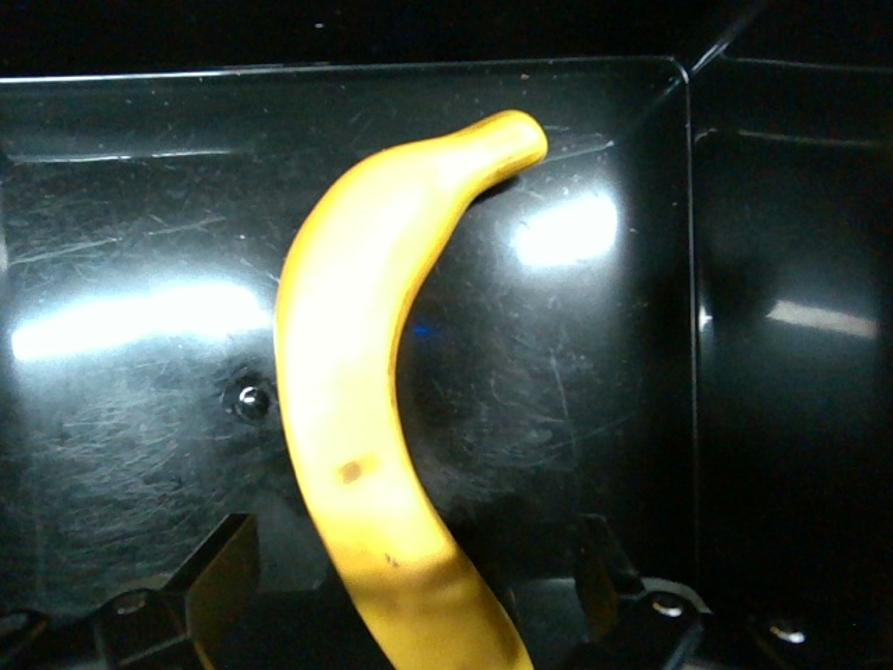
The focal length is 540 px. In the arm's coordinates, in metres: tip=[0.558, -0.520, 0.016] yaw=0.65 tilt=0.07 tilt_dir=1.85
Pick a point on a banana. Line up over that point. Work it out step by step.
Banana: at (364, 251)
Where the gripper would land: (417, 545)
Gap right in the image ≈ -0.012 m
Gap up in the image ≈ 0.087 m
Image right, in the arm's axes = (cos(yaw), sin(yaw)) = (cos(0.65), sin(0.65)) = (0.796, 0.605)
Image up, in the arm's axes = (-sin(yaw), cos(yaw)) = (-0.605, 0.796)
Move = gap right × image right + gap up × image up = -0.012 × (0.796, 0.605) + 0.087 × (-0.605, 0.796) = (-0.062, 0.062) m
New position = tip + move = (0.558, -0.520) + (-0.062, 0.062) = (0.496, -0.458) m
Distance to move = √((-0.062)² + 0.062²) = 0.088 m
Lined up before moving (within 0.02 m)? 0.088 ≥ 0.02, so no
